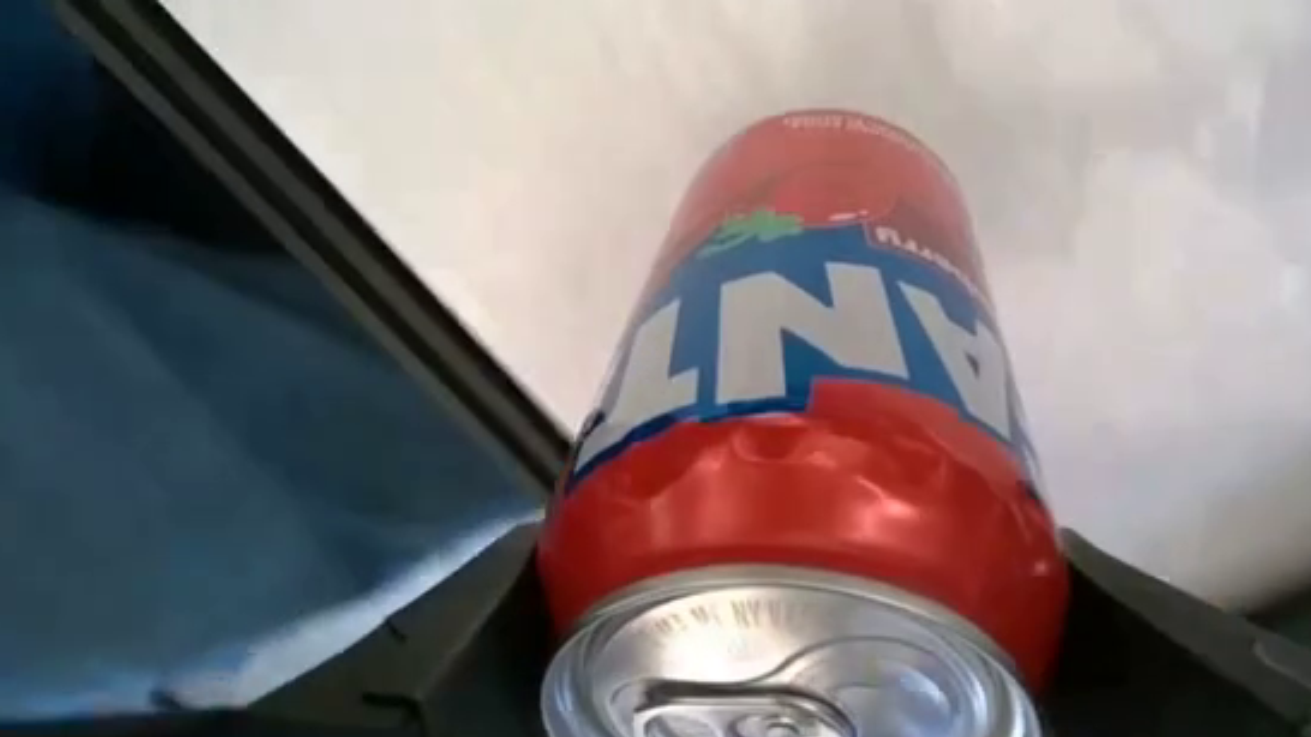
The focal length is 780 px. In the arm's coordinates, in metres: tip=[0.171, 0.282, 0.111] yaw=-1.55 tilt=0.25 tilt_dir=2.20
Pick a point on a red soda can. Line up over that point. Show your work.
Red soda can: pixel (805, 457)
Going straight down, the gripper lands at: (820, 561)
Gap right in the picture ~ 0.000 m
Gap up in the picture ~ 0.029 m
Picture right, in the arm's axes = (cos(yaw), sin(yaw)) = (cos(-1.55), sin(-1.55)) = (0.021, -1.000)
Picture up, in the arm's axes = (-sin(yaw), cos(yaw)) = (1.000, 0.021)
Move = gap right * picture right + gap up * picture up = 0.000 * (0.021, -1.000) + 0.029 * (1.000, 0.021) = (0.029, 0.001) m
Target = tip + move = (0.171, 0.282) + (0.029, 0.001) = (0.200, 0.283) m
Length of the move = sqrt(0.029**2 + 0.001**2) = 0.029 m
Lined up before the move (within 0.02 m)? 0.029 >= 0.02, so no
